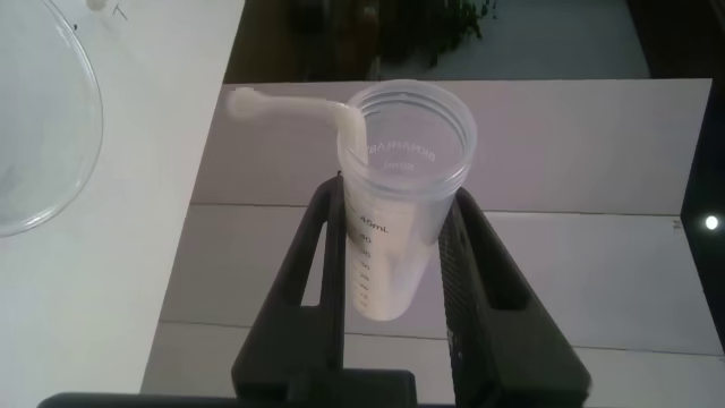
farther item, the graduated tube at pixel (395, 227) vs the point at (194, 268) - The point at (194, 268)
camera-to-point at (59, 210) distance - 0.229m
measured distance the graduated tube at pixel (395, 227) to the point at (59, 210) - 0.234m
the point at (24, 311) distance from lens - 0.209m
depth to the point at (417, 365) - 0.951m
closest to lens, the point at (722, 248) or the point at (589, 32) - The point at (722, 248)
viewer distance to the point at (535, 330) - 0.073m
the point at (722, 248)–the point at (417, 365) distance - 3.222m
